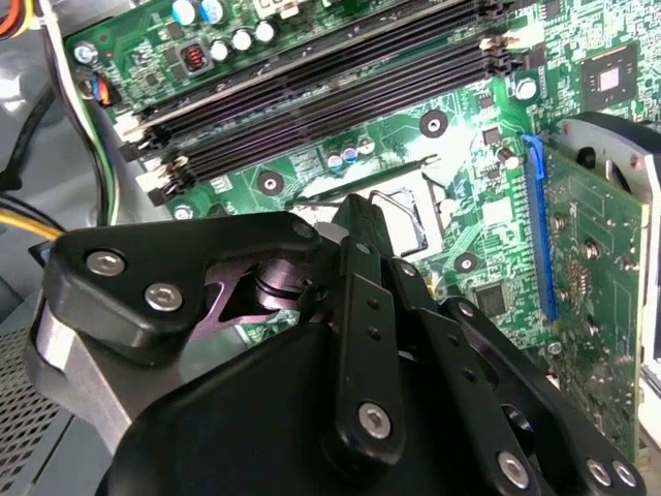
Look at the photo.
Distance of the upright expansion card at pixel (x=589, y=279) from the lens in cm? A rough figure will do. -> Maybe 16 cm.
Let me know whether pixel (x=406, y=26) is farther from the camera than 7 cm. -> Yes
Can you tell how far pixel (x=621, y=26) is from the camera in cm? A rough figure will do. -> Estimated at 16 cm.
